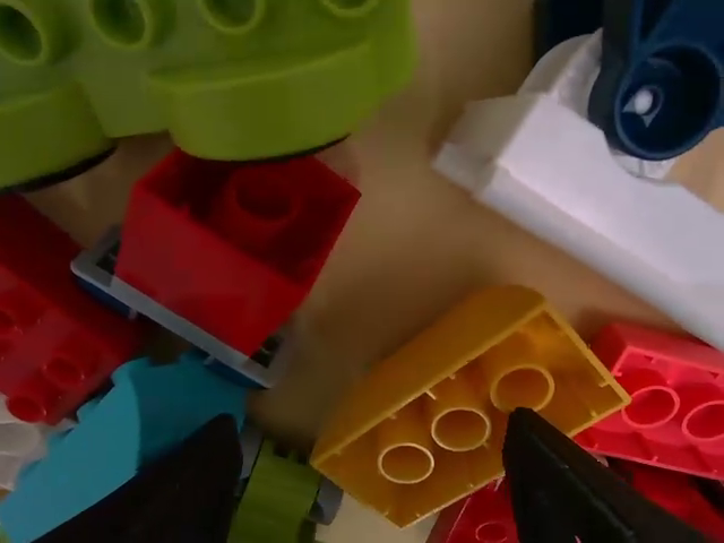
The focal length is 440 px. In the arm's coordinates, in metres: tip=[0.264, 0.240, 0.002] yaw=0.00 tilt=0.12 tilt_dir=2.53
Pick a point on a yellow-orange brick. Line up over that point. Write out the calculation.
Yellow-orange brick: pixel (457, 407)
Going straight down, the gripper lands at: (376, 417)
Offset right in the image ≈ 0.018 m
Offset up in the image ≈ 0.006 m
Image right, in the arm's axes = (cos(yaw), sin(yaw)) = (cos(0.00), sin(0.00)) = (1.000, 0.000)
Image up, in the arm's axes = (-sin(yaw), cos(yaw)) = (0.000, 1.000)
Move = offset right * image right + offset up * image up = 0.018 * (1.000, 0.000) + 0.006 * (0.000, 1.000) = (0.018, 0.006) m
Target = tip + move = (0.264, 0.240) + (0.018, 0.006) = (0.282, 0.246) m
Distance to move = sqrt(0.018^2 + 0.006^2) = 0.019 m
Lined up already (within 0.02 m)? 0.019 < 0.02, so yes
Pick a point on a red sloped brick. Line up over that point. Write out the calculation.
Red sloped brick: pixel (231, 255)
Going straight down, the gripper lands at: (376, 417)
Offset right in the image ≈ -0.023 m
Offset up in the image ≈ 0.043 m
Image right, in the arm's axes = (cos(yaw), sin(yaw)) = (cos(0.00), sin(0.00)) = (1.000, 0.000)
Image up, in the arm's axes = (-sin(yaw), cos(yaw)) = (0.000, 1.000)
Move = offset right * image right + offset up * image up = -0.023 * (1.000, 0.000) + 0.043 * (0.000, 1.000) = (-0.023, 0.043) m
Target = tip + move = (0.264, 0.240) + (-0.023, 0.043) = (0.241, 0.283) m
Distance to move = sqrt((-0.023)^2 + 0.043^2) = 0.049 m
Lined up already (within 0.02 m)? 0.049 >= 0.02, so no
